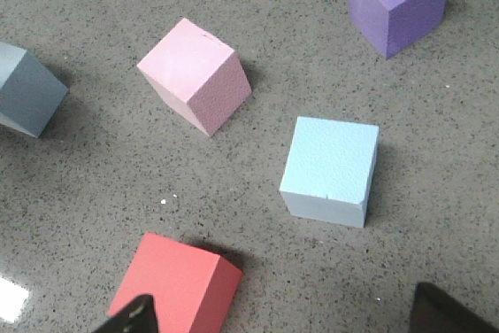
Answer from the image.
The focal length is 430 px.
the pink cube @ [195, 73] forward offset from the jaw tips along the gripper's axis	26.8 cm
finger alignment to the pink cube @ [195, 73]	Left: 7.3 cm and up: 4.5 cm
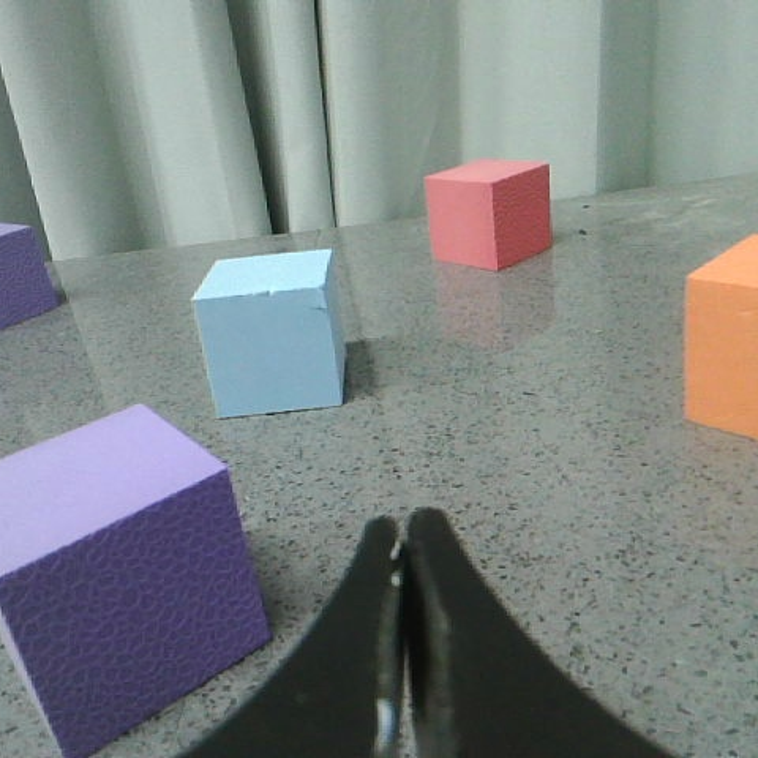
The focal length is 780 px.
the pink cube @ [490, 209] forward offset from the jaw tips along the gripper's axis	40.8 cm
